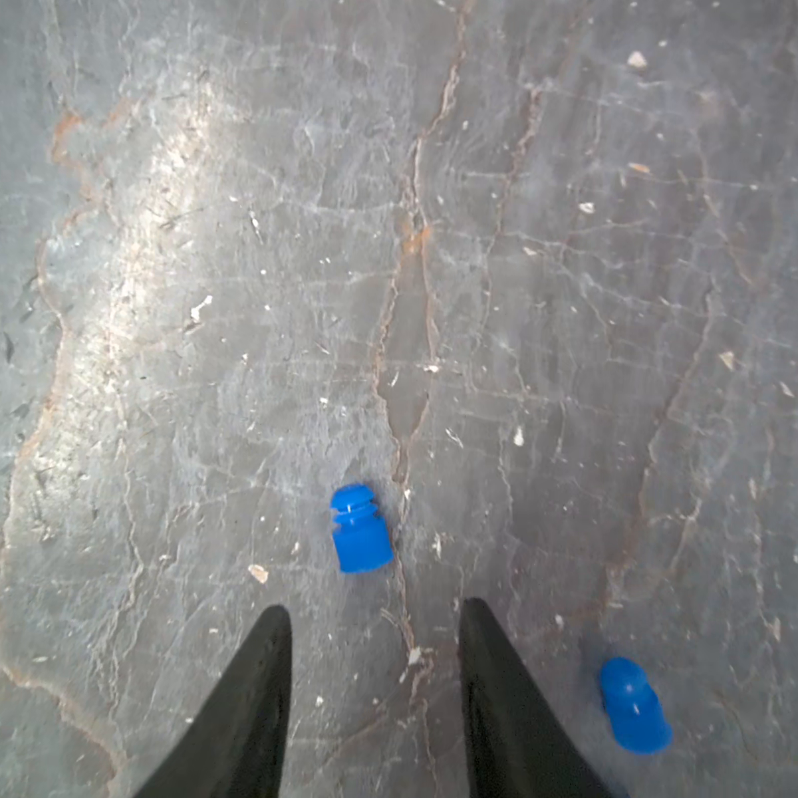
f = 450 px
- From this photo, how wide is the blue stopper at (642, 729)?
- I'd put it at 1.5 cm.
